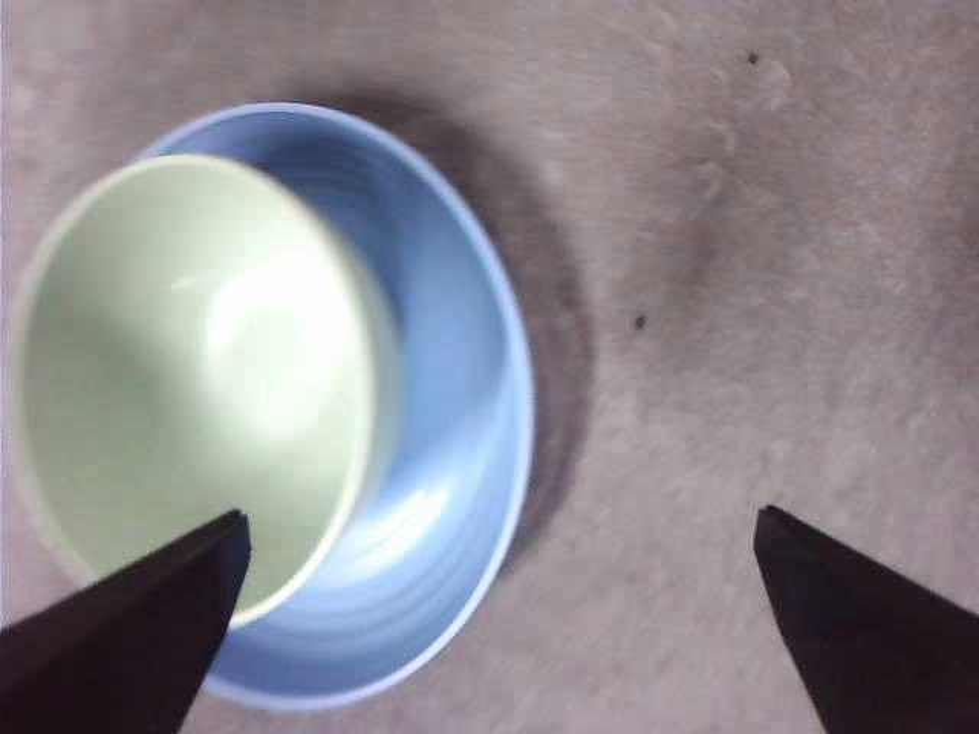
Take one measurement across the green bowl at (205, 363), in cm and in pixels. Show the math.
Actual size ≈ 13.1 cm
Edges: (13, 330), (392, 440)
Size in the image = sqrt((392 - 13)^2 + (440 - 330)^2) = 395 px
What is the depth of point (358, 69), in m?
0.242
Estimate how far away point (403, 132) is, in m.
0.237
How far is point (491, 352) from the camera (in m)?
0.223
